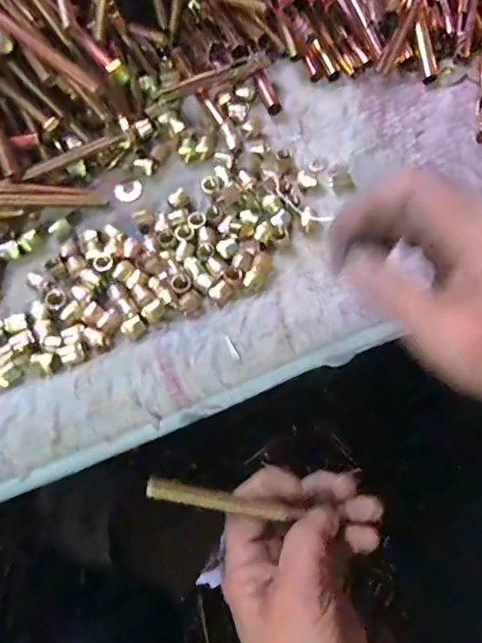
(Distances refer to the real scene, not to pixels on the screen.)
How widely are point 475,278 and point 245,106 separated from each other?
24.6cm

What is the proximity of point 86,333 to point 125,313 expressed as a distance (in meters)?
0.026

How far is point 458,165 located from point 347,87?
0.109 metres

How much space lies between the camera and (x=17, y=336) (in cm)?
29.2

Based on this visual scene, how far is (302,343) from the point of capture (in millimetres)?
268

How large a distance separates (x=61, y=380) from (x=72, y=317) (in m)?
0.039

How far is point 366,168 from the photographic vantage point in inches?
12.42

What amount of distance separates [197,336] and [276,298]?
5.3 cm

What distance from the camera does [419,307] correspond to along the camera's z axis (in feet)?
0.571

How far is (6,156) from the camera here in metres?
0.319

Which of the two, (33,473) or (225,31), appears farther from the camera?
(225,31)

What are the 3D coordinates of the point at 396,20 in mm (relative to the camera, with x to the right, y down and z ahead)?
(113, -218, 323)

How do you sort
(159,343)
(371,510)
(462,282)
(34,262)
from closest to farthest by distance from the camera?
(462,282) → (371,510) → (159,343) → (34,262)

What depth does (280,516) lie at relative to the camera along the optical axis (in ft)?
0.829

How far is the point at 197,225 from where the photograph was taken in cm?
30.5

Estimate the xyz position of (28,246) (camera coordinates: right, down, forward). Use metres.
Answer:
(-0.140, -0.050, 0.318)

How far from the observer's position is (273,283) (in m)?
0.289

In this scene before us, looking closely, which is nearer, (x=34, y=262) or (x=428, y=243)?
(x=428, y=243)

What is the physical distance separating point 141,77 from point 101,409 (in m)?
0.256

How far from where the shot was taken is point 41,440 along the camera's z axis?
0.271m

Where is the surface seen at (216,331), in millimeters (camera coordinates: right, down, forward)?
(-14, 6, 278)

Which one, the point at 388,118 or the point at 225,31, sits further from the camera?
the point at 225,31

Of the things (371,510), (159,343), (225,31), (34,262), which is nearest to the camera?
(371,510)
